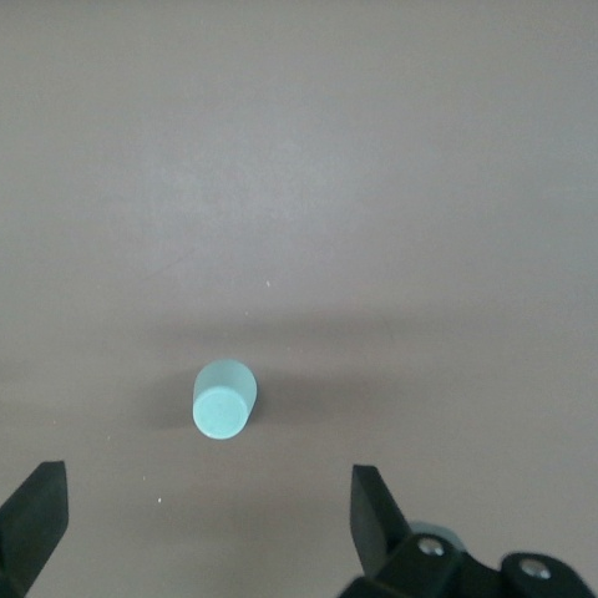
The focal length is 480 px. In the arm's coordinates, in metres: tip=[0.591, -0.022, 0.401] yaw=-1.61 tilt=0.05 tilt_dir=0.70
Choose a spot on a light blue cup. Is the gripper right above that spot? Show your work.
Light blue cup: at (224, 389)
Going straight down, the gripper lands at: (246, 325)
Gap right in the image ≈ -0.021 m
Gap up in the image ≈ -0.056 m
Image right, in the arm's axes = (cos(yaw), sin(yaw)) = (cos(-1.61), sin(-1.61)) = (-0.039, -0.999)
Image up, in the arm's axes = (-sin(yaw), cos(yaw)) = (0.999, -0.039)
Move = gap right × image right + gap up × image up = -0.021 × (-0.039, -0.999) + (-0.056) × (0.999, -0.039) = (-0.055, 0.023) m
Target = tip + move = (0.591, -0.022) + (-0.055, 0.023) = (0.536, 0.001) m
Length of the move = √((-0.055)² + 0.023²) = 0.060 m
Lined up (within 0.02 m)? 0.060 ≥ 0.02, so no
